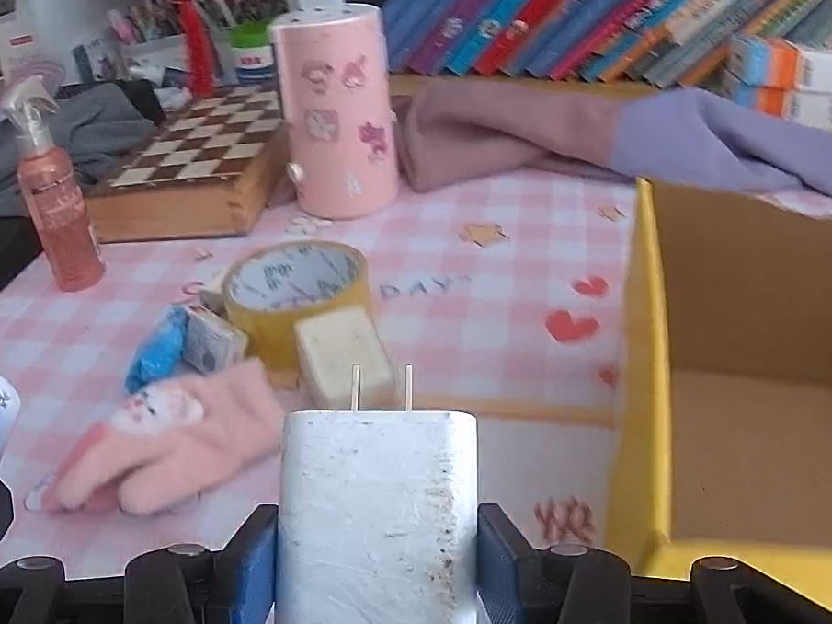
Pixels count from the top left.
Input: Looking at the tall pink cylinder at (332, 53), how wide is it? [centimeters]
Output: approx. 8.1 centimeters
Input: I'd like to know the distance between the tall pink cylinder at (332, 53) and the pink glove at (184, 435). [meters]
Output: approx. 0.297 meters
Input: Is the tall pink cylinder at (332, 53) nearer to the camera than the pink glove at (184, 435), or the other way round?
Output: the pink glove
